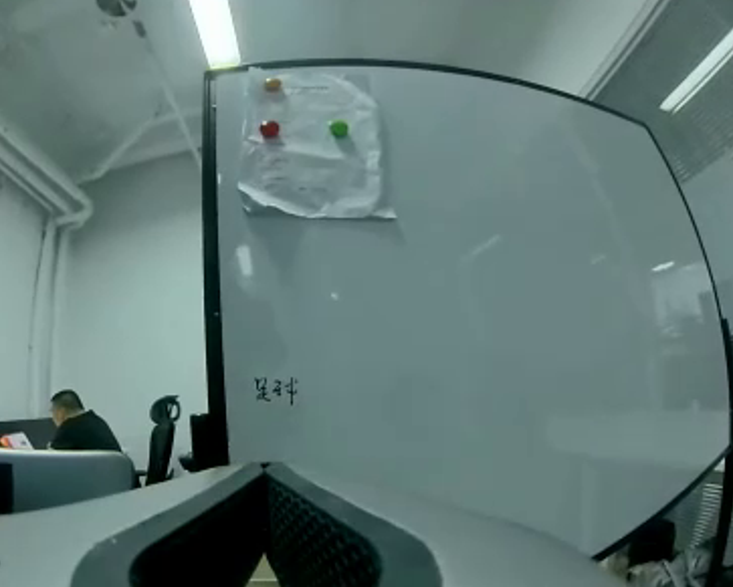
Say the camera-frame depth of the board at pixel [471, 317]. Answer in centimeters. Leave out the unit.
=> 40.4
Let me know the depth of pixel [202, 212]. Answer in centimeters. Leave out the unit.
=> 35.3
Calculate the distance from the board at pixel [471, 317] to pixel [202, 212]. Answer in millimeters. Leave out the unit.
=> 372
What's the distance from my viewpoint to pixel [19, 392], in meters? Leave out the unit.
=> 1.183
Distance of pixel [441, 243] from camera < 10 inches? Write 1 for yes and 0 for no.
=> 0
